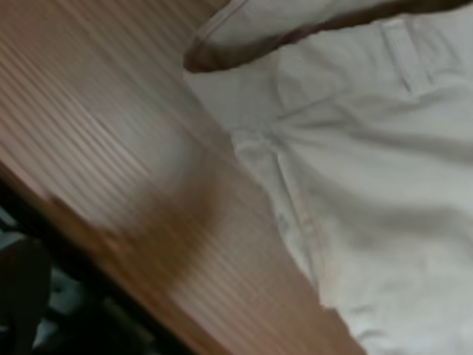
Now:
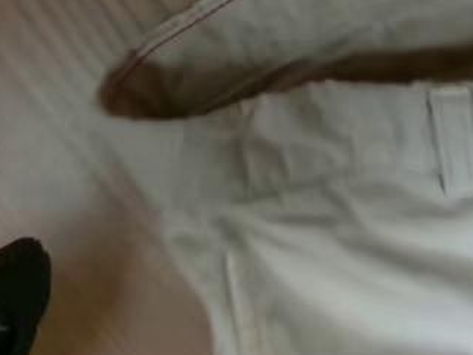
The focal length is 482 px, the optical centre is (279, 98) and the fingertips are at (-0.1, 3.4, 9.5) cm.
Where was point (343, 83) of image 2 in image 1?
[330, 31]
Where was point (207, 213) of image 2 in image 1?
[260, 129]
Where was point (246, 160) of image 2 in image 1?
[279, 91]
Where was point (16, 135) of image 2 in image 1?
[129, 108]
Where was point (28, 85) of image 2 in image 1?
[132, 74]
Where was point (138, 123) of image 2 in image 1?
[210, 73]
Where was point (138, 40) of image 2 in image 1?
[198, 31]
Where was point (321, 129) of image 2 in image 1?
[323, 64]
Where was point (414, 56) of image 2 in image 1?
[376, 10]
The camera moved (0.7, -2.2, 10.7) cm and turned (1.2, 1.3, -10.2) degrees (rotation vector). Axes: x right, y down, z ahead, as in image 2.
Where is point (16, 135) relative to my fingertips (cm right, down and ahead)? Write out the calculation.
In image 1: (129, 108)
Lens distortion: small
Without the rotation = (129, 108) rotated by (-1.2, -1.3, 10.2) degrees = (117, 90)
Parallax in x = 117 − 16 = 101 px
Pixels from centre = 117 − 279 = -162 px
Depth = (focal length × move right − pixels from centre × move ahead) / parallax = (482 × 0.7 − (-162) × 10.7) / 101 = (337.4 − (-1733.4)) / 101 = 2070.8 / 101 = 20.5 cm
Right of the camera = (x − centre x) × depth / focal length = (16 − 279) × 20.5 / 482 = -11.2 cm
Down from the camera = (y − centre y) × depth / focal length = (135 − 98) × 20.5 / 482 = 1.6 cm
From the fingertips = (right, down, depth) − fingertips = (-11.2, 1.6, 20.5) − (-0.1, 3.4, 9.5) = (-11.1, -1.8, 11.0) cm
Between the fingers? no
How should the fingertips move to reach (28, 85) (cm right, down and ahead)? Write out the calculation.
In image 1: (132, 74)
Lens distortion: small
Without the rotation = (132, 74) rotated by (-1.2, -1.3, 10.2) degrees = (126, 57)
Parallax in x = 126 − 28 = 98 px
Pixels from centre = 126 − 279 = -153 px
Depth = (focal length × move right − pixels from centre × move ahead) / parallax = (482 × 0.7 − (-153) × 10.7) / 98 = (337.4 − (-1637.1)) / 98 = 1974.5 / 98 = 20.1 cm
Right of the camera = (x − centre x) × depth / focal length = (28 − 279) × 20.1 / 482 = -10.5 cm
Down from the camera = (y − centre y) × depth / focal length = (85 − 98) × 20.1 / 482 = -0.5 cm
From the fingertips = (right, down, depth) − fingertips = (-10.5, -0.5, 20.1) − (-0.1, 3.4, 9.5) = (-10.4, -3.9, 10.6) cm
Between the fingers? no
